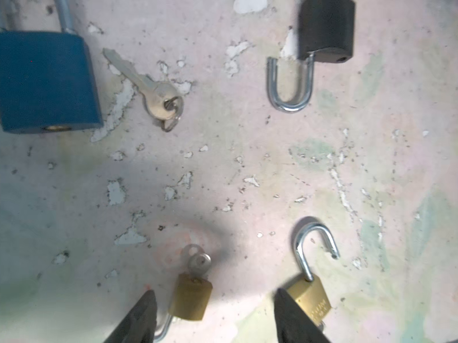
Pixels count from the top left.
> which is closer to the gripper fingertips, the small brass padlock near (191, 296) or the black padlock near (325, 29)?
A. the small brass padlock
B. the black padlock
A
> Moving the blue padlock near (41, 80) horizontally to reach the silver key near (199, 263): right or left?
A. right
B. left
A
> Straight-line check: does the loose key near (154, 92) lie more than 23 centimetres from the fingertips?
A. No
B. Yes
A
> in the photo, does the blue padlock near (41, 80) have to go down or up to get to the silver key near (199, 263)?
A. up
B. down
B
> camera-relative depth of the blue padlock near (41, 80) versus the silver key near (199, 263): farther or closer?
A. farther
B. closer
B
